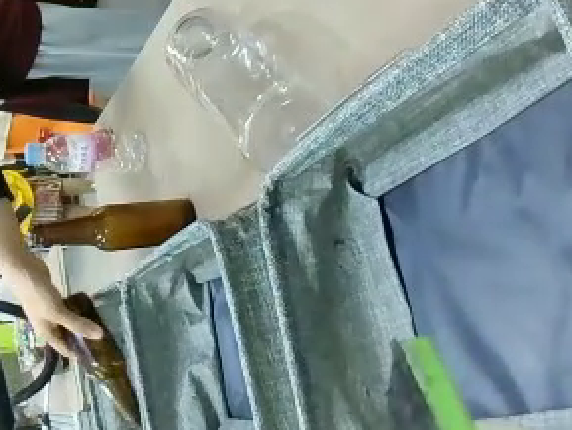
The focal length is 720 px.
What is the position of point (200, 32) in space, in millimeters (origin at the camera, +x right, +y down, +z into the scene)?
(-93, -203, 779)

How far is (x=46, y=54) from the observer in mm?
2096

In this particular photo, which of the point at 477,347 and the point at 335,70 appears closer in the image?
the point at 477,347

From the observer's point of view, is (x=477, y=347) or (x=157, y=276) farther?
(x=157, y=276)

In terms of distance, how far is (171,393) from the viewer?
788 mm

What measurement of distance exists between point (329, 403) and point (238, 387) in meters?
0.27

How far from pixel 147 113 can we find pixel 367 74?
20.58 inches

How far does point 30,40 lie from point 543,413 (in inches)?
79.07

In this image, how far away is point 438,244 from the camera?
0.45 meters

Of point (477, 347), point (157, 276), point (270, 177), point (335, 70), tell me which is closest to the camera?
point (477, 347)

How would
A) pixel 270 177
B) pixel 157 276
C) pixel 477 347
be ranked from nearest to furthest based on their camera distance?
pixel 477 347 → pixel 270 177 → pixel 157 276

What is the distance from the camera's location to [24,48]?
2037mm

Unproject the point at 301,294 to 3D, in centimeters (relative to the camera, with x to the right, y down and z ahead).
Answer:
(1.2, 5.5, 49.6)

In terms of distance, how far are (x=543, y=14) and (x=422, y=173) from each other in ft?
0.59

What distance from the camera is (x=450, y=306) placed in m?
0.45

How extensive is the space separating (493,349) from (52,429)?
270.5 cm

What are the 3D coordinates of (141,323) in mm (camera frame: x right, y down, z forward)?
(-160, 124, 789)

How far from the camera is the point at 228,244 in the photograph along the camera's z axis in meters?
0.55

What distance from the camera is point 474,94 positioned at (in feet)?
1.27

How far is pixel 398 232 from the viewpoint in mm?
485

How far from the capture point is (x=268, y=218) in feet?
1.62

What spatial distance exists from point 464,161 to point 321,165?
4.04 inches
